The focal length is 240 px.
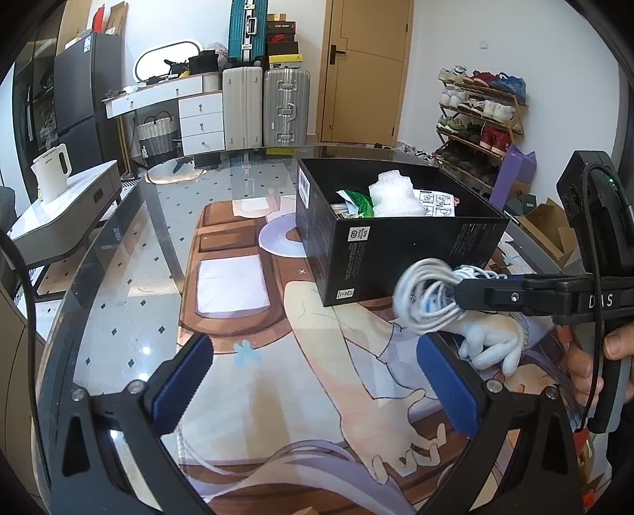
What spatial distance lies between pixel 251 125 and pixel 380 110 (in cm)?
142.1

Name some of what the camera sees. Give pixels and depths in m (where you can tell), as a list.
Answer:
- mat [245,285]: 0.189 m
- plush toy [491,345]: 0.131 m
- black box [396,254]: 0.159 m
- glass table [119,277]
- green packet [356,202]: 0.226 m
- white foam roll [392,194]: 0.186 m

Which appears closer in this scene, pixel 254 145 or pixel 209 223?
pixel 209 223

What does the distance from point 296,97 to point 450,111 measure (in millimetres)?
1234

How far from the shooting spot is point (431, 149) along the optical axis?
6.341 ft

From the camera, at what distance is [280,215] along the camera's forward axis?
0.274m

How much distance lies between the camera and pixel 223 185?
0.353 m

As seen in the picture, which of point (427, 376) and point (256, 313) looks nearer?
point (427, 376)

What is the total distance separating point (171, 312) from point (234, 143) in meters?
1.846

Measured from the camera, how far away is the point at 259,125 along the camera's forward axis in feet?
5.260

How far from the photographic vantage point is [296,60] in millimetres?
1386

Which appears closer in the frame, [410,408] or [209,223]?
[410,408]

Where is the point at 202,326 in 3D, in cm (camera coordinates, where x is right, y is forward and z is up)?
(-8.0, 15.6, -4.5)

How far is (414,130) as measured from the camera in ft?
6.879

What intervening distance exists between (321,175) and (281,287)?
11.6cm

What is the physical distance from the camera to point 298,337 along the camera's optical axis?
0.519ft

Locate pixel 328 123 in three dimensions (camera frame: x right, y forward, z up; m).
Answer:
(0.130, 2.157, 1.401)

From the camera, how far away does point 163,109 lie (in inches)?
55.93
